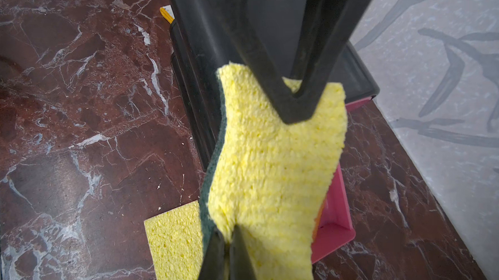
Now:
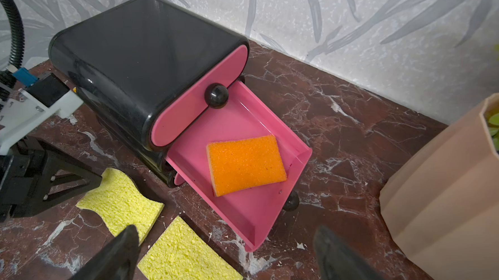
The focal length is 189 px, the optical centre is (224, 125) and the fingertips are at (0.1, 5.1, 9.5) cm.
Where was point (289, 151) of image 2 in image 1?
[329, 212]
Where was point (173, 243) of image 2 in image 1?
[182, 222]
